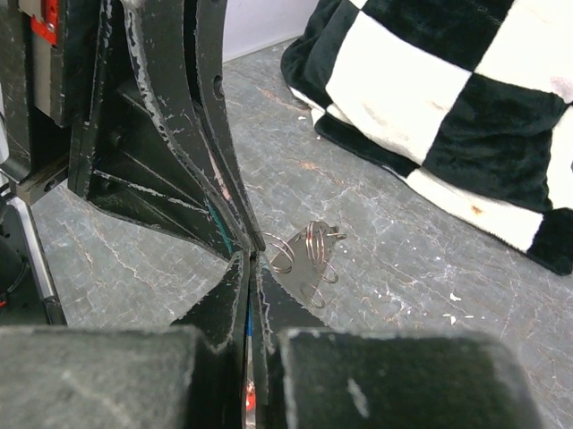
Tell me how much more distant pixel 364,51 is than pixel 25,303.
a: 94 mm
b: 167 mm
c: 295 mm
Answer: a
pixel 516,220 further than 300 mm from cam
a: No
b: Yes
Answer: b
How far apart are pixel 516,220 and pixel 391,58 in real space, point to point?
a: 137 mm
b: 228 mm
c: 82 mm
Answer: b
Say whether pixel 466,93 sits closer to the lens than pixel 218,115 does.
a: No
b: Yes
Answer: a
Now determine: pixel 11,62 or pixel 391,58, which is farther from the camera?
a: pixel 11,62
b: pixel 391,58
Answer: b
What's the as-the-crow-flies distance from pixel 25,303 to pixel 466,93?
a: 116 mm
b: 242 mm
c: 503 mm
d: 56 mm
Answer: c
